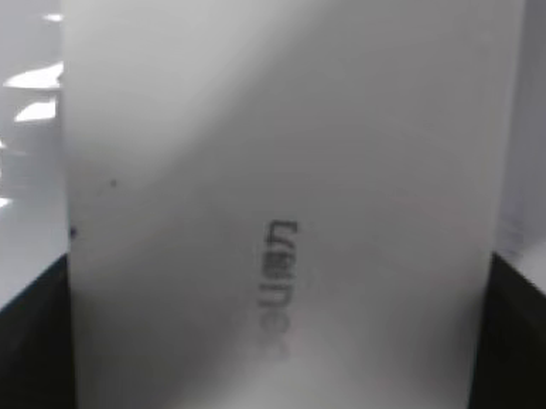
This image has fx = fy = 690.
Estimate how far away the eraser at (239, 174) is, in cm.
10.2
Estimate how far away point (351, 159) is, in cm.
10.1
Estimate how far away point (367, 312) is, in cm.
10.7
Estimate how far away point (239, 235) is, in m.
0.104
